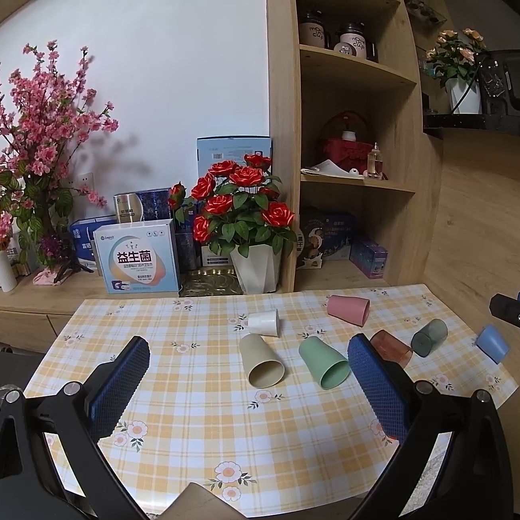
<question>To stack the boxed product at pixel [136, 253] on top of the green cup at pixel [327, 365], which way across the picture must the boxed product at pixel [136, 253] be moved, right or left? Answer in JSON.</question>
<answer>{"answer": "right"}</answer>
<question>With a gradient filter shading the upper part of the frame, which of the boxed product at pixel [136, 253] or the beige cup at pixel [252, 351] receives heavier shading? Answer in JSON.</question>
<answer>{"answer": "the boxed product"}</answer>
<question>If the photo were rotated 180 degrees, which side of the green cup at pixel [327, 365] would the boxed product at pixel [136, 253] be on, right or left? Answer in JSON.</question>
<answer>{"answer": "right"}</answer>
<question>After turning the picture upside down, would the beige cup at pixel [252, 351] end up nearer the bottom edge than the boxed product at pixel [136, 253]? Answer in JSON.</question>
<answer>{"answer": "no"}</answer>
<question>Subtracting the camera distance of the beige cup at pixel [252, 351] from that of the boxed product at pixel [136, 253], is the result positive or negative? Answer in JSON.</question>
<answer>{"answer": "positive"}</answer>
<question>Which one would leave more free room on a small plate if set down on it, the boxed product at pixel [136, 253] or the beige cup at pixel [252, 351]? Answer in JSON.</question>
<answer>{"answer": "the beige cup"}</answer>
